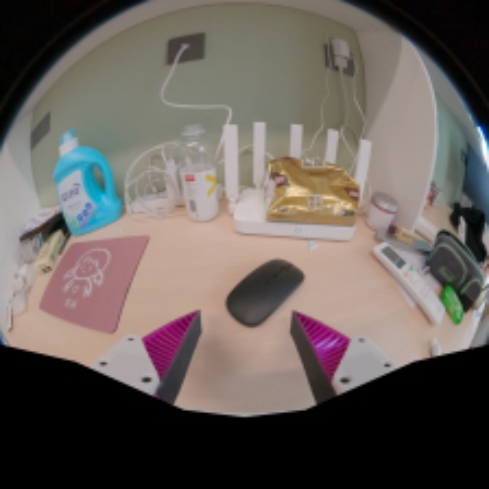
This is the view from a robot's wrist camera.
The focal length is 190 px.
[request] Do you know how wide the mouse is?
[A] 2.6 centimeters
[B] 5.4 centimeters
[C] 11.0 centimeters
[D] 22.6 centimeters
[reply] B
[request] Compute the depth of the white router in camera coordinates.
[A] 34.6 centimeters
[B] 7.7 centimeters
[C] 16.3 centimeters
[reply] A
